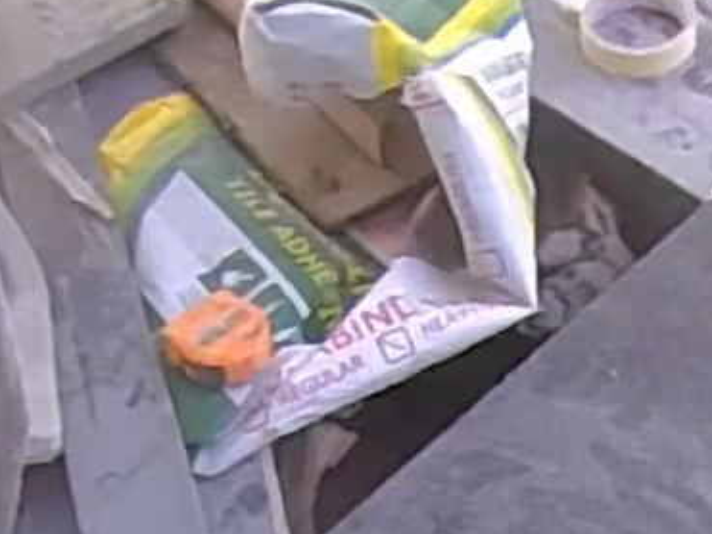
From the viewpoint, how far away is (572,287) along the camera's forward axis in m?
0.876

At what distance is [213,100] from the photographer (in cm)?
99.3

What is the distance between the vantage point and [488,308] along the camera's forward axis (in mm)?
803

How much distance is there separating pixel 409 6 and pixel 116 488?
41.1cm

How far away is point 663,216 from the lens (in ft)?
2.996

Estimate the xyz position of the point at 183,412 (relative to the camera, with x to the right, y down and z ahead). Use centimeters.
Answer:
(-10.4, 8.7, 80.3)

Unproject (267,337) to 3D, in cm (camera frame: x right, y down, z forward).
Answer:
(-5.3, 4.3, 80.9)

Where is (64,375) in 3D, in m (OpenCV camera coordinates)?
(-0.182, 0.068, 0.836)

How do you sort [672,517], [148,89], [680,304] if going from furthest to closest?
[148,89]
[680,304]
[672,517]

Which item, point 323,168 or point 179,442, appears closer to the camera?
point 179,442

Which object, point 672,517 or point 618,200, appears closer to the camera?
point 672,517

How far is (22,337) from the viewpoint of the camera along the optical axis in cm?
82.7

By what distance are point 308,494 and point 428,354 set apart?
12.5cm

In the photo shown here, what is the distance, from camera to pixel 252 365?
803 millimetres

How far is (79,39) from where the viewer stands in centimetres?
100.5

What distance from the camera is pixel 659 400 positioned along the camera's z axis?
0.772 m

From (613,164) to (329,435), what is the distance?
10.84 inches

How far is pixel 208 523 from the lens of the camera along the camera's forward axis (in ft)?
2.483

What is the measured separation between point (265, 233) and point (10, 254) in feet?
0.542

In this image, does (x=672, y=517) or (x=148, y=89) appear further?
(x=148, y=89)

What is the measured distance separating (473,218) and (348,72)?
124 millimetres

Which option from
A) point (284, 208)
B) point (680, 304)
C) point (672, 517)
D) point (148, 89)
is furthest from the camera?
point (148, 89)

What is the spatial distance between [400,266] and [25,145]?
321mm
